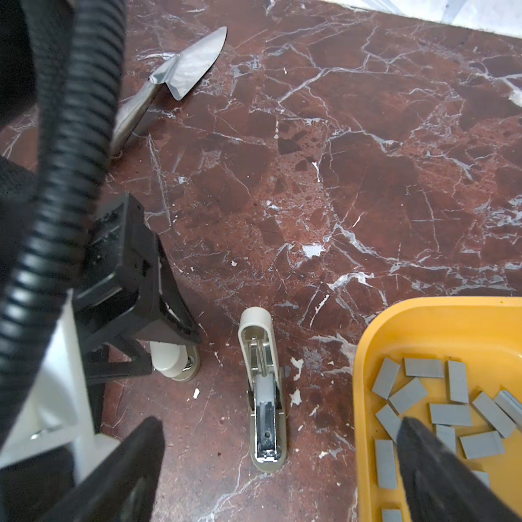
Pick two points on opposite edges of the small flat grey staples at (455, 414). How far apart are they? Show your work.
Real size ≈ 2.7 cm
Edges: (430, 414), (470, 415)
Apparent size = √((470 − 430)² + (415 − 414)²) = 40 px
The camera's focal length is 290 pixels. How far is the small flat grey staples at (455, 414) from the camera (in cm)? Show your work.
Depth = focal length × real size ÷ apparent size = 290 × 2.7 ÷ 40 = 19.6 cm
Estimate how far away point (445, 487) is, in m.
0.067
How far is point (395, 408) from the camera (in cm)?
21.8
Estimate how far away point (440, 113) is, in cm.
33.7
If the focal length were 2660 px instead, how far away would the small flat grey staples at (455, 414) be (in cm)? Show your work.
Depth = focal length × real size ÷ apparent size = 2660 × 2.7 ÷ 40 = 179.6 cm
